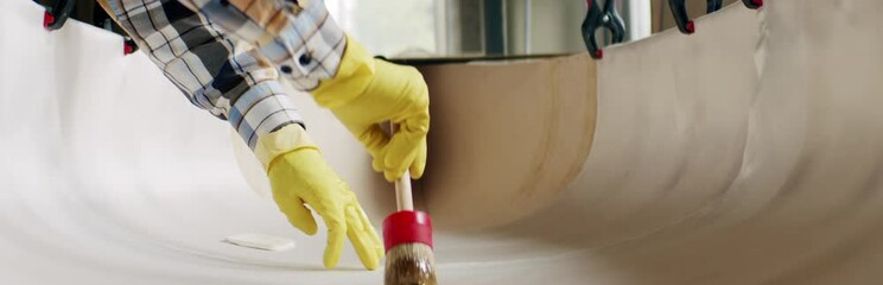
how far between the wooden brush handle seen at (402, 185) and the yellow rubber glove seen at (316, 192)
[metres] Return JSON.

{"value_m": 0.11}

